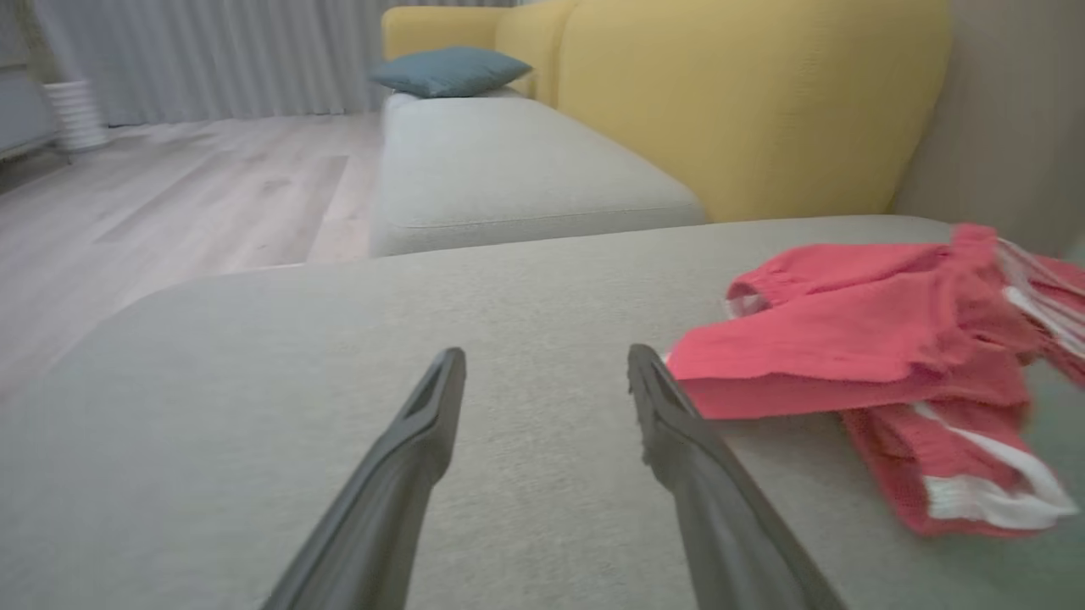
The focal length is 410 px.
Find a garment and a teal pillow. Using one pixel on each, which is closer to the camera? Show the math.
Garment: pixel (879, 333), depth ≈ 20.3 cm
Teal pillow: pixel (458, 70), depth ≈ 149.3 cm
Depths: 20.3 < 149.3
Closer to the camera: garment
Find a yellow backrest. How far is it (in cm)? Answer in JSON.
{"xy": [766, 94], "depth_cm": 60.7}
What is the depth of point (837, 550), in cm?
19.1
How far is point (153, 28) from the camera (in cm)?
259.2
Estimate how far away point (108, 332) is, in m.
0.332
